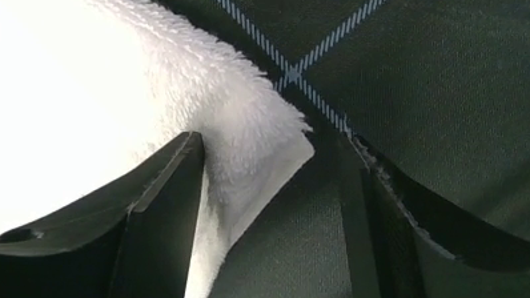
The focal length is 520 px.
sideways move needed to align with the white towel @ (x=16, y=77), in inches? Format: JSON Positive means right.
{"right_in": -2.8}

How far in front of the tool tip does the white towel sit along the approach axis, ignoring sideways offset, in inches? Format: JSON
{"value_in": 0.5}

